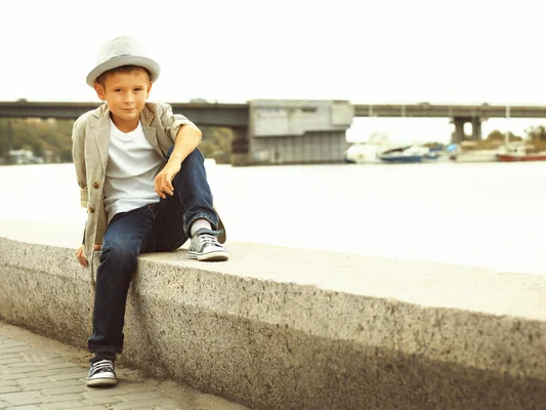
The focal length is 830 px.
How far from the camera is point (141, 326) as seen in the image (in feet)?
13.1

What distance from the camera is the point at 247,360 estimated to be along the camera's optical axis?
10.9ft

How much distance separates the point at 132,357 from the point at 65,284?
0.73 meters

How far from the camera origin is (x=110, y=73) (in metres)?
4.02

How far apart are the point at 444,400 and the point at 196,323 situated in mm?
1317

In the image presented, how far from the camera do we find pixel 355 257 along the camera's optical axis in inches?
150

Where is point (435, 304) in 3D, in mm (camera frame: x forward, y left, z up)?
(2555, -499, -306)

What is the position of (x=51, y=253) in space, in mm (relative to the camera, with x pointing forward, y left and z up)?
(4663, 1237, -272)

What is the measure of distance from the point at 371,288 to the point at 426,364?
38 cm

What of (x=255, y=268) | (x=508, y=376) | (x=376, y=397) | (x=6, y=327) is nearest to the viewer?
(x=508, y=376)

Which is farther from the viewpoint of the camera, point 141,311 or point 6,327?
point 6,327

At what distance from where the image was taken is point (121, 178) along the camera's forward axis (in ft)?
13.7

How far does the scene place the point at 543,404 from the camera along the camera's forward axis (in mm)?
2293

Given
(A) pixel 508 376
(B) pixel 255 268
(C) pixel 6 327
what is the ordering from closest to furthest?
(A) pixel 508 376 → (B) pixel 255 268 → (C) pixel 6 327

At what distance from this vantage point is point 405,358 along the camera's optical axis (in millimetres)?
2655

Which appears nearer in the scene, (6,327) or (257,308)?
(257,308)

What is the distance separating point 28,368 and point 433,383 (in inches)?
94.1

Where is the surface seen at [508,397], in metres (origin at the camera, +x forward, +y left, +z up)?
(2.38, -0.67, -0.55)

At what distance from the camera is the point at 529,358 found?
2.31 m

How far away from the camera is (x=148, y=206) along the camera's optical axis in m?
4.17

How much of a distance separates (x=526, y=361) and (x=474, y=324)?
19cm

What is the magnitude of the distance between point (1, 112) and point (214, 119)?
1806 centimetres
